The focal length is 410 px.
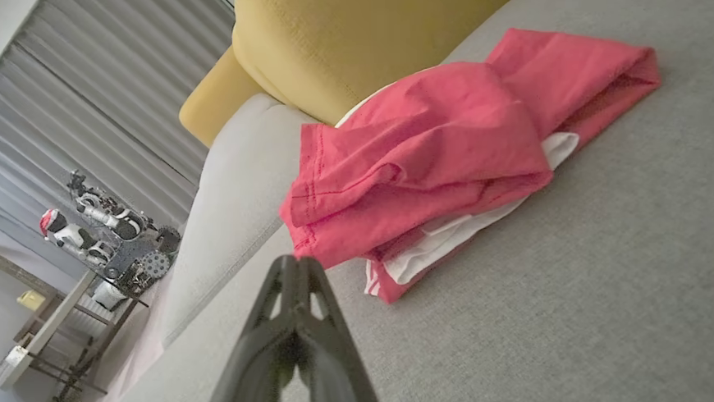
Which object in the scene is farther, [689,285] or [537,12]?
[537,12]

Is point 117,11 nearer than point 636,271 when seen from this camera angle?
No

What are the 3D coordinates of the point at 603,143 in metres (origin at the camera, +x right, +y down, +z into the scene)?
(0.133, -0.030, 0.244)

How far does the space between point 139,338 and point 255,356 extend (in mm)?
2496

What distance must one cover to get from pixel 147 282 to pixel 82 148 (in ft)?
4.835

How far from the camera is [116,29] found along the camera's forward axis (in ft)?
10.434

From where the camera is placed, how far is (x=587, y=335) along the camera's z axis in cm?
18.6

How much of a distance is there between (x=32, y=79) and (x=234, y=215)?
3539 millimetres

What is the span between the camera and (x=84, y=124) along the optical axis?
3.289 meters

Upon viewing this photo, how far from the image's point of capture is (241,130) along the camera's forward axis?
178.3 centimetres

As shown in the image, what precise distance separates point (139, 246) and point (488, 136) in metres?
3.149

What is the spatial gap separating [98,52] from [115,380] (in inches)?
105.97

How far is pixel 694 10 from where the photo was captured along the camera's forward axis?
0.271 meters

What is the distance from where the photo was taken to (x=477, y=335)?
0.215 metres

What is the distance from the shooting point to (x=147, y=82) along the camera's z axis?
334.3 cm

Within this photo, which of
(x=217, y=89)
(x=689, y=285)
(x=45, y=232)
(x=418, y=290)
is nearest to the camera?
(x=689, y=285)

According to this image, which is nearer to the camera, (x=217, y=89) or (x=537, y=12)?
(x=537, y=12)

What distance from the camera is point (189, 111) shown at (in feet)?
9.049

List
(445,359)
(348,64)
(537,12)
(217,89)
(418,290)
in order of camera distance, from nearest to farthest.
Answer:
(445,359), (418,290), (537,12), (348,64), (217,89)

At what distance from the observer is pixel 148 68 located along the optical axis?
3316mm

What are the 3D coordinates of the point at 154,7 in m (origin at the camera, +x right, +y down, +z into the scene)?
(-1.648, -1.589, 3.216)

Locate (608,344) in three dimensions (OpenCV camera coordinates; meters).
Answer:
(0.104, 0.060, 0.179)

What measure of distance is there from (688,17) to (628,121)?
85mm
